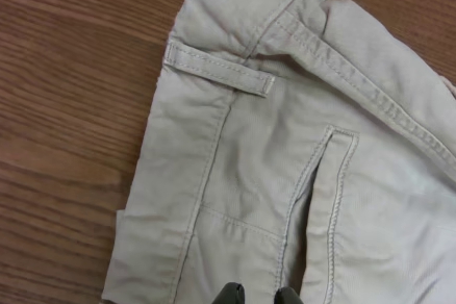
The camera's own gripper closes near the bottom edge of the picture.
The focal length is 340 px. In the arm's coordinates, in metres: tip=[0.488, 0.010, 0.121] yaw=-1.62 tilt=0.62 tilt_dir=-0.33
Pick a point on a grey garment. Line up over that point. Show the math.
Grey garment: pixel (335, 181)
Where the gripper would land: (228, 266)
Gap right in the picture ~ 0.058 m
Gap up in the picture ~ 0.046 m
Picture right, in the arm's axes = (cos(yaw), sin(yaw)) = (cos(-1.62), sin(-1.62)) = (-0.049, -0.999)
Picture up, in the arm's axes = (-sin(yaw), cos(yaw)) = (0.999, -0.049)
Move = gap right * picture right + gap up * picture up = 0.058 * (-0.049, -0.999) + 0.046 * (0.999, -0.049) = (0.043, -0.060) m
Target = tip + move = (0.488, 0.010) + (0.043, -0.060) = (0.531, -0.050) m
Length of the move = sqrt(0.043**2 + (-0.060)**2) = 0.074 m
Lined up before the move (within 0.02 m)? 0.074 >= 0.02, so no
